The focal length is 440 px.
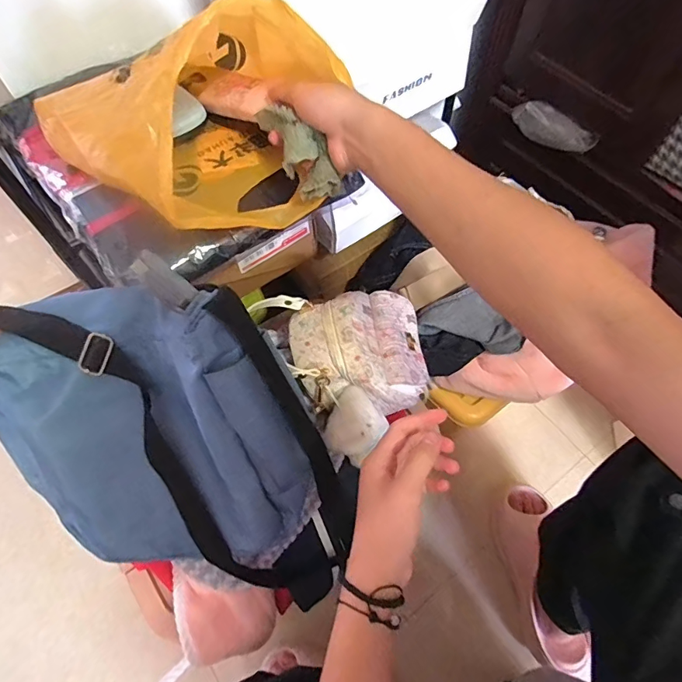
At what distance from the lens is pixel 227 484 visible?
405 mm

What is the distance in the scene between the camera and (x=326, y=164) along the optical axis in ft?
1.324

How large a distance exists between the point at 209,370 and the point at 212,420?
0.046 meters

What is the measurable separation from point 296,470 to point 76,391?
0.226 m

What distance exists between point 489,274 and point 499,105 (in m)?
0.859

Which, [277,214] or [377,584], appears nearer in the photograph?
[377,584]

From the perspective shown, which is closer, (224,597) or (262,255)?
(224,597)

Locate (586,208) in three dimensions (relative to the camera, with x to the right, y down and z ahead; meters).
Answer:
(0.538, -0.290, 0.965)

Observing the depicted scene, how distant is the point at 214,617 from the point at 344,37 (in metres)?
0.658

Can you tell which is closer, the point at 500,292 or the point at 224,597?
the point at 500,292

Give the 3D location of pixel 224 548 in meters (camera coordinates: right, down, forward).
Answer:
(-0.116, 0.206, 0.438)

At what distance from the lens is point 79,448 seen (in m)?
0.438

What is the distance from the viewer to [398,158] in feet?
1.128

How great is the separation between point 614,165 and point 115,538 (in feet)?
3.374

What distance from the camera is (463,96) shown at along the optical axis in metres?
1.021

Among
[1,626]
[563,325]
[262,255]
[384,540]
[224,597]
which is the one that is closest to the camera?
[563,325]

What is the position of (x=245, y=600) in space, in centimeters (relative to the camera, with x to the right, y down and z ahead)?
(-10.7, 29.1, 49.5)

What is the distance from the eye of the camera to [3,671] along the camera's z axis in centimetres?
73.1

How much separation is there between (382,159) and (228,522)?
1.203ft

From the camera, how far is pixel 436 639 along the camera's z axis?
79.4 centimetres

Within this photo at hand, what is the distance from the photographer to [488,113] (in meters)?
1.010

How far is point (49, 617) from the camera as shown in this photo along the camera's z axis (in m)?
0.773

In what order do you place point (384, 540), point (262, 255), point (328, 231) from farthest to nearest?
1. point (328, 231)
2. point (262, 255)
3. point (384, 540)
